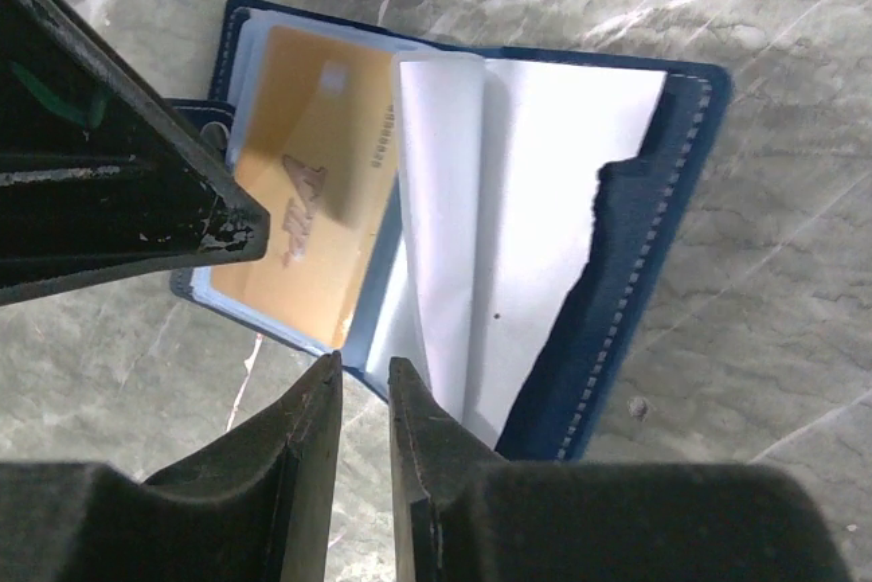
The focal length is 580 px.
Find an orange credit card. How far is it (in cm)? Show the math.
Position in the image: (317, 163)
Opposite edges: (277, 318), (348, 43)
Span in the image = sqrt((348 - 277)**2 + (318 - 43)**2) = 284 px
Physical span ~ 8.6 cm
Depth = focal length * physical span / span in the image = 580 * 8.6 / 284 = 17.6 cm
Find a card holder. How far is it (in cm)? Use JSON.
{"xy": [645, 191], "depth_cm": 14.5}
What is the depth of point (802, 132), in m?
0.14
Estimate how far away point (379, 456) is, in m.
0.19
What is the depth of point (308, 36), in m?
0.17
